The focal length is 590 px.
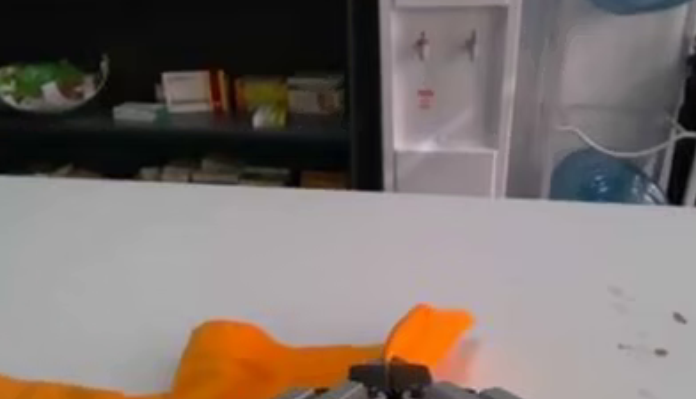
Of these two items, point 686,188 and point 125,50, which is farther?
point 125,50

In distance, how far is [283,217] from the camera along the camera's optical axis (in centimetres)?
40.1

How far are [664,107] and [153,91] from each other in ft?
4.83

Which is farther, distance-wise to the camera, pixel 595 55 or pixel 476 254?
pixel 595 55

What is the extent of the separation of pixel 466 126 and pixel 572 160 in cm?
32.9

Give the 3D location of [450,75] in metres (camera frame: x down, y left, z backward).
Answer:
(-0.273, -0.227, -1.321)

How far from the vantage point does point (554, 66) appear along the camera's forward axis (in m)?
1.41

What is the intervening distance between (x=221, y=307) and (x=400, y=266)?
0.341ft

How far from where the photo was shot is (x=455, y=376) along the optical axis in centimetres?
26.1

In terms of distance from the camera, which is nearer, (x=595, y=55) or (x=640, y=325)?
(x=640, y=325)

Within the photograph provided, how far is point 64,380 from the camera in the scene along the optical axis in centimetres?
27.2

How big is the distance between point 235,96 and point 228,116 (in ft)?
0.32

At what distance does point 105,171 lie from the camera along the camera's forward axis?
2.00m

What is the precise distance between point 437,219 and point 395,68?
983mm

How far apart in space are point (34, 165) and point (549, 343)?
2128mm

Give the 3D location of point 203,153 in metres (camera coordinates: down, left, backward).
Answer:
(-0.143, 0.455, -1.877)

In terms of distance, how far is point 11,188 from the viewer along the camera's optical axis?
0.47m

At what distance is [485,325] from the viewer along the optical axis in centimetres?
29.1

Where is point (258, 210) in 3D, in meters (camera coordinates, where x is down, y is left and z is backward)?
(0.008, 0.062, -0.414)

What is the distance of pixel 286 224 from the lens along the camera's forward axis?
0.39 metres

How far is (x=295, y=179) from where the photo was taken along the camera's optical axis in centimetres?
180.5

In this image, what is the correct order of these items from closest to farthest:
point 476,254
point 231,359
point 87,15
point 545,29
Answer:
1. point 231,359
2. point 476,254
3. point 545,29
4. point 87,15

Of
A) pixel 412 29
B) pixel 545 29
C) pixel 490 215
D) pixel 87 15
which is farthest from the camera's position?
pixel 87 15
